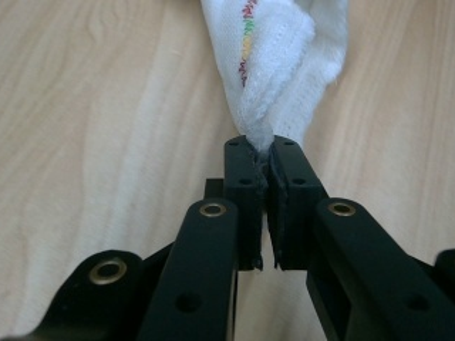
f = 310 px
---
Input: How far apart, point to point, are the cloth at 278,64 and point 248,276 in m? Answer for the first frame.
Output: 0.08 meters
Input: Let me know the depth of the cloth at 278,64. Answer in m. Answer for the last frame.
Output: 0.12 meters
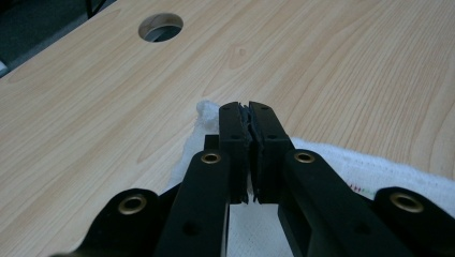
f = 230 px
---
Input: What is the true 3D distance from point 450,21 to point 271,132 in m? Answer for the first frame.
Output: 0.13 meters
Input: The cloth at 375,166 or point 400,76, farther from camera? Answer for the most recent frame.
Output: point 400,76
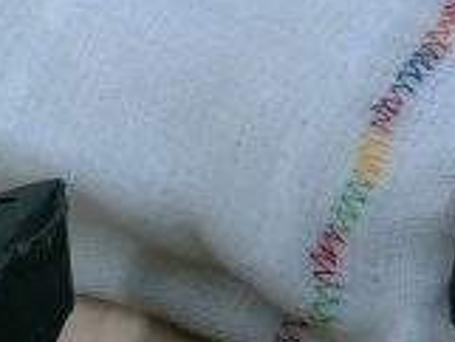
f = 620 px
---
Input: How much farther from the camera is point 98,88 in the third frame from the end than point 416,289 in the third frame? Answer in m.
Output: 0.06 meters
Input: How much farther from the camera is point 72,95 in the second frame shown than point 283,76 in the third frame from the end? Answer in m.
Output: 0.10 meters
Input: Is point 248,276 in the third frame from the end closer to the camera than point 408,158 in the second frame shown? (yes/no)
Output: yes
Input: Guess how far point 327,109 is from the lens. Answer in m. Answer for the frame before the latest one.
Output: 0.19 meters
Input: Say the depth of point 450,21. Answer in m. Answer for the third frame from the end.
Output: 0.16 meters
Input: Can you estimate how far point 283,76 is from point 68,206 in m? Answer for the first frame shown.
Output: 0.10 meters
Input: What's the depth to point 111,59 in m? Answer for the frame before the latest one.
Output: 0.24 meters
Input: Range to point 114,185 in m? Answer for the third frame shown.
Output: 0.10 meters
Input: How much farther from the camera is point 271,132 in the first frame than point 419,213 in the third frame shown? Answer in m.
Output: 0.02 meters
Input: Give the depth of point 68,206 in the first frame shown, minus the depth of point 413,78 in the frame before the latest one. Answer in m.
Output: -0.07 meters
